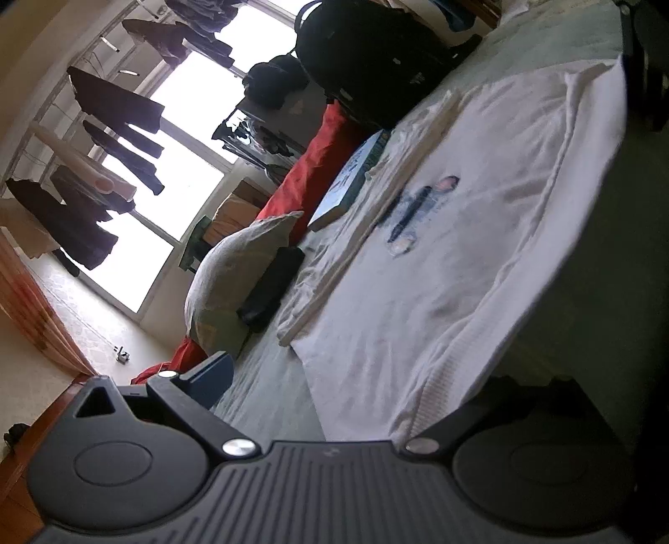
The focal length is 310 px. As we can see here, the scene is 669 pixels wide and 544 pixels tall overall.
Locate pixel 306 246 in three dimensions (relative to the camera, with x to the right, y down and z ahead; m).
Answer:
(-0.059, -0.086, 0.740)

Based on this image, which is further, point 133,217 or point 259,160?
point 133,217

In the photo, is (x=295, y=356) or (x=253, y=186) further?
(x=253, y=186)

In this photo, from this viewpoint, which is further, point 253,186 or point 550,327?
point 253,186

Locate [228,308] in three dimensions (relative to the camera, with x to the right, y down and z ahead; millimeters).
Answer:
(-250, 62, 729)

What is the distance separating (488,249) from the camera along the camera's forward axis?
0.591 ft

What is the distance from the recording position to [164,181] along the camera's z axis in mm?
2333

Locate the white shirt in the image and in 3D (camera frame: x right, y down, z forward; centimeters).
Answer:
(418, 272), at (6.8, -0.8, 23.6)

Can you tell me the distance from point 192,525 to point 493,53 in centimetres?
68.3

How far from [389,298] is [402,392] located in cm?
9.6

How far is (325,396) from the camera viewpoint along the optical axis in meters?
0.242

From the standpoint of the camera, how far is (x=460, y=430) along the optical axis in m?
0.064

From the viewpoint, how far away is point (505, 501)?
40mm

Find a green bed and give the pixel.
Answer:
[268, 377]

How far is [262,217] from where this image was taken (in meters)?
1.107

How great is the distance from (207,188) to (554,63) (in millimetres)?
2654

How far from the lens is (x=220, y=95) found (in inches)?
91.05

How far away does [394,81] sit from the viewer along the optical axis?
67.2 centimetres

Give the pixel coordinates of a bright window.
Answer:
[188,138]

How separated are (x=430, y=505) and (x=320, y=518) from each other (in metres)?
0.019
